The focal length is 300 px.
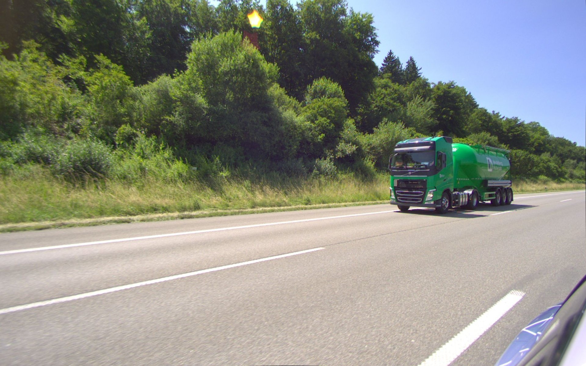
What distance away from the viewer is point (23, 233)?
28.2 feet

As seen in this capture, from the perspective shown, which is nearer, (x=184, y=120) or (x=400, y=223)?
(x=400, y=223)

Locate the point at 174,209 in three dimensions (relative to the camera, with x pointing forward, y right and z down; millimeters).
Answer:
(14180, -5360, 1359)

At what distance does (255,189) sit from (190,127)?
20.1 feet

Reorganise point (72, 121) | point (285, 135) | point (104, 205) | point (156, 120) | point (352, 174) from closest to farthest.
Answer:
point (104, 205) → point (72, 121) → point (156, 120) → point (285, 135) → point (352, 174)

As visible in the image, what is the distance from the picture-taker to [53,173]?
545 inches

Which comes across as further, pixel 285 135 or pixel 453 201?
pixel 285 135

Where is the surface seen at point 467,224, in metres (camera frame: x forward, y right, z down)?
(10.62, 6.24, 1.54)

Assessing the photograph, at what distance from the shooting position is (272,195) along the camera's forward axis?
1849 centimetres

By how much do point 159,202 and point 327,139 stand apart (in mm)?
18733

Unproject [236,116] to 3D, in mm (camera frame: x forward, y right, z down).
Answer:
(22517, -3912, -4485)

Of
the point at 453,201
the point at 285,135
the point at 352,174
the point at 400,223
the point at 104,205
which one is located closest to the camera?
the point at 400,223

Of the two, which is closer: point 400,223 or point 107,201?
point 400,223

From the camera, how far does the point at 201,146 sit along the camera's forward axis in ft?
68.9

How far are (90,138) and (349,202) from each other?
626 inches

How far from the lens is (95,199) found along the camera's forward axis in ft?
42.8

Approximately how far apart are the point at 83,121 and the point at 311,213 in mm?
15048

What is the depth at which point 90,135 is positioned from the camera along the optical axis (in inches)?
695

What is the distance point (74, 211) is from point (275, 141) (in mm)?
14287

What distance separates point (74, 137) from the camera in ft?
56.5

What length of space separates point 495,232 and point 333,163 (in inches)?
682

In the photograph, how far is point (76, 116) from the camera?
62.3 ft

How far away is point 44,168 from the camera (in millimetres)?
13766
